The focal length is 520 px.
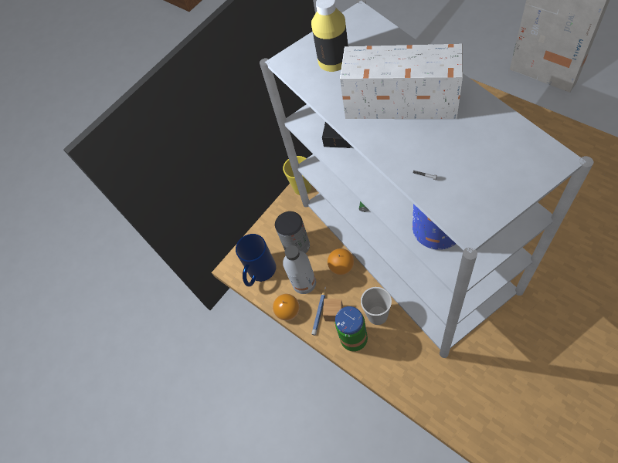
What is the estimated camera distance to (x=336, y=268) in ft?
4.003

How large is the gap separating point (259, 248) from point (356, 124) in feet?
1.725

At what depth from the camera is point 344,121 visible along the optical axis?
2.798 ft

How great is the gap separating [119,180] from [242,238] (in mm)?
429

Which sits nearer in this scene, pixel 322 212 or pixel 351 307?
pixel 351 307

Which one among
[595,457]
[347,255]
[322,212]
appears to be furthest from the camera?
[322,212]

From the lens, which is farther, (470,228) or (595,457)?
(595,457)

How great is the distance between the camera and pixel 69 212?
252.4 centimetres

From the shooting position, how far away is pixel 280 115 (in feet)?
3.478

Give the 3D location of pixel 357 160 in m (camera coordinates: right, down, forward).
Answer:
(0.093, -0.138, 1.010)

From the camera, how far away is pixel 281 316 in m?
1.189

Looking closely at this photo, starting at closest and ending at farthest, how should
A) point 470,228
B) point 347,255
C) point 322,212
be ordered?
point 470,228, point 347,255, point 322,212

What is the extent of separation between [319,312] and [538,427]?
507 millimetres

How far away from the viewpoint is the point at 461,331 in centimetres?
114.3

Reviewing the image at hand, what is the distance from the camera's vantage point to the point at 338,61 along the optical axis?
893 millimetres

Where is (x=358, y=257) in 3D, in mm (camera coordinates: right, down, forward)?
(121, 63, 1267)

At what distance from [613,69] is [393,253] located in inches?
79.33

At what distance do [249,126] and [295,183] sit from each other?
508 millimetres

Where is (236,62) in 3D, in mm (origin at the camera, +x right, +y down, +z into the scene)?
(-214, -500, 1547)

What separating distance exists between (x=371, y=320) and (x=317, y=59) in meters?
0.575

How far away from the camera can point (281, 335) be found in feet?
6.763

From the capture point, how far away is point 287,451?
1.849 m
